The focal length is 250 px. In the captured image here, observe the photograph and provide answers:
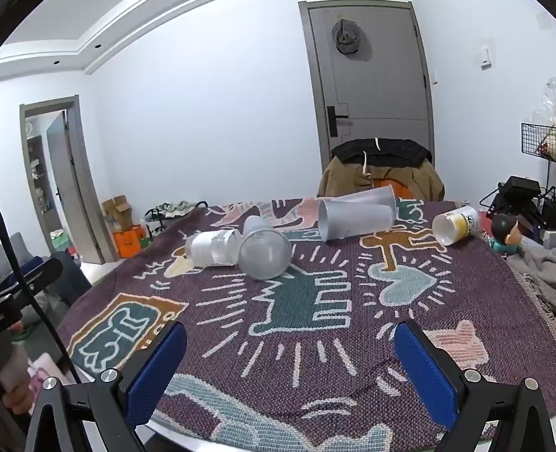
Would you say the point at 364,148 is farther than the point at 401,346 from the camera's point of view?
Yes

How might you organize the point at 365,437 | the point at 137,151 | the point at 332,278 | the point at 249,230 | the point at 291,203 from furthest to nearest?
the point at 137,151 → the point at 291,203 → the point at 249,230 → the point at 332,278 → the point at 365,437

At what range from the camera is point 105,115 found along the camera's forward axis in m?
2.01

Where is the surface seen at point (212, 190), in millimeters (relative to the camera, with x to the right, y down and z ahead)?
(-566, -311, 2105)

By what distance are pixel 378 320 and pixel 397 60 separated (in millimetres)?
1892

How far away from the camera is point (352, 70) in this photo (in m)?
1.49

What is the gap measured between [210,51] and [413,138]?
68.48 inches

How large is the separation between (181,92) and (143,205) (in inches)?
48.01

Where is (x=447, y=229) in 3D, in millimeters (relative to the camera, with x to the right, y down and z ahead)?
(319, -1, 390)

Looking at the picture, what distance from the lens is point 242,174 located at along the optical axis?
6.533 feet

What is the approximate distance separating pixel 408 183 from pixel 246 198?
1.35 m

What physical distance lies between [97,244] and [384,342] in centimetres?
323.3

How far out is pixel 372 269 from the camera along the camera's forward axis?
0.38 m

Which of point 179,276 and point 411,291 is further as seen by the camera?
point 179,276

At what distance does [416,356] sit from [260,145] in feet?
6.33

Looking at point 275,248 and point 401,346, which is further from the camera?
point 275,248

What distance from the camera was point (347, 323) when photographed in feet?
0.90

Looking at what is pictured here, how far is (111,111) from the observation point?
198.5 cm

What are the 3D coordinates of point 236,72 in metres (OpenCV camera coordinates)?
(-0.334, -1.213, 1.672)

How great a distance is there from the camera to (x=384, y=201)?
51.2 cm

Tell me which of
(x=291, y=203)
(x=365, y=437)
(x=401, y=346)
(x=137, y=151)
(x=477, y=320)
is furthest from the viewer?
(x=137, y=151)

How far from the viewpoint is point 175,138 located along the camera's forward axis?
1983 millimetres

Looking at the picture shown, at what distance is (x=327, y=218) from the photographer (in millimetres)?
451
